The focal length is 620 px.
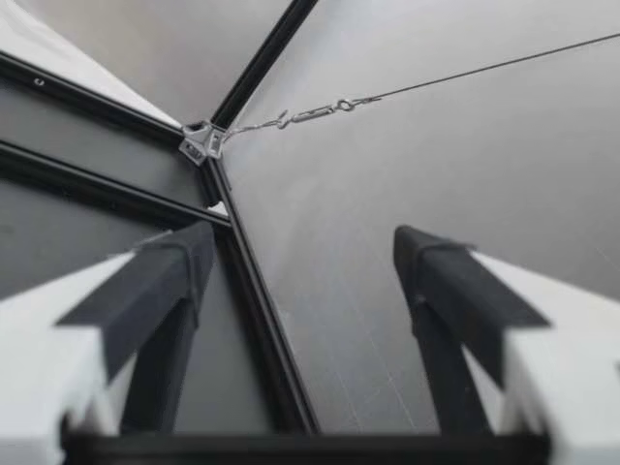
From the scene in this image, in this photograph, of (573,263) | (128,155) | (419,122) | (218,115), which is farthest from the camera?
(218,115)

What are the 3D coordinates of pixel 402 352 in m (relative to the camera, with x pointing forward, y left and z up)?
(0.533, -0.082, -0.096)

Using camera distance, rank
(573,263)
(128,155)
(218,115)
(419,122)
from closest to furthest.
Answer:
(573,263), (419,122), (128,155), (218,115)

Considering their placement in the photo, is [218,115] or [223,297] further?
[218,115]

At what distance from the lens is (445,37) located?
58.6 centimetres

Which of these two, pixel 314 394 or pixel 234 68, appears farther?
pixel 234 68

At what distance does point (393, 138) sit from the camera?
603mm

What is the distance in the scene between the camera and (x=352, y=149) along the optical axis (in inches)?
25.27

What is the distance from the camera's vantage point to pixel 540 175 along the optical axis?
479mm

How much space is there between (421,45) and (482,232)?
21.4 centimetres

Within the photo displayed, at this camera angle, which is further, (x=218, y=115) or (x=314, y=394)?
(x=218, y=115)

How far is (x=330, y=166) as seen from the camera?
66.0 centimetres

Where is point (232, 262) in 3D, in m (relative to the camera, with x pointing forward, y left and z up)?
(0.691, 0.083, -0.023)

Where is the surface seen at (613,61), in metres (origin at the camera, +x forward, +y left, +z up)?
(0.459, -0.228, 0.134)

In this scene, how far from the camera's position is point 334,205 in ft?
2.10

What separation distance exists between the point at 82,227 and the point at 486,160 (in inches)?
14.33

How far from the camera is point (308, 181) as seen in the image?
2.232ft

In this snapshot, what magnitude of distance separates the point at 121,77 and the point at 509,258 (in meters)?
0.59

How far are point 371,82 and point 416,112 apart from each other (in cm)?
7.9

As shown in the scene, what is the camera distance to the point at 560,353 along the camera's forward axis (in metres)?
0.07

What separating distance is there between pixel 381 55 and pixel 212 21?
0.27 metres

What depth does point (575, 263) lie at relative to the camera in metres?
0.44

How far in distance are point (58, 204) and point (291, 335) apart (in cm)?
25.8
